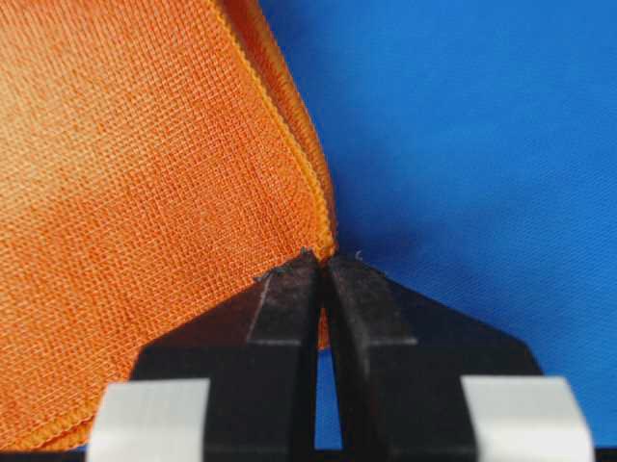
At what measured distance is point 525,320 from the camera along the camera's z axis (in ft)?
0.595

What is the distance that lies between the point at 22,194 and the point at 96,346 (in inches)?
1.93

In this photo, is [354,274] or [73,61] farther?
[73,61]

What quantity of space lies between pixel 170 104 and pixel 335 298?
89 millimetres

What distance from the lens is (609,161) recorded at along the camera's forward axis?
188 mm

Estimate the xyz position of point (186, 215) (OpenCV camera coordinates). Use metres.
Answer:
(-0.034, -0.007, 0.179)

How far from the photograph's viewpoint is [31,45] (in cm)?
18.6

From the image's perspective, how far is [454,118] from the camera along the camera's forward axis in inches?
7.67

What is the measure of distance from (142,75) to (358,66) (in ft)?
0.220

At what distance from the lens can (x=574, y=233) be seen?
7.29 inches

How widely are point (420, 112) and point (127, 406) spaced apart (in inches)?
5.73

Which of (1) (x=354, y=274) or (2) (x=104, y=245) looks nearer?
(1) (x=354, y=274)

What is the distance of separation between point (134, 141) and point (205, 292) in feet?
0.160

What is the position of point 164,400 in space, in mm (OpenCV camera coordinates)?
(-17, 20, 76)

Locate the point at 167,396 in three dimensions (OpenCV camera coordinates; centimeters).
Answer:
(-1.7, 1.9, 7.7)

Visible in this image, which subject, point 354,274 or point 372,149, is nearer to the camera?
point 354,274

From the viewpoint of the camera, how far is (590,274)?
0.182 meters

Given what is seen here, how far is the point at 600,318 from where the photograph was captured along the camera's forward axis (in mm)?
179

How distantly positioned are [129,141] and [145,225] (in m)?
0.025

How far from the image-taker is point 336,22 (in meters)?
0.203

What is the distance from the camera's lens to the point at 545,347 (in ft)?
0.589
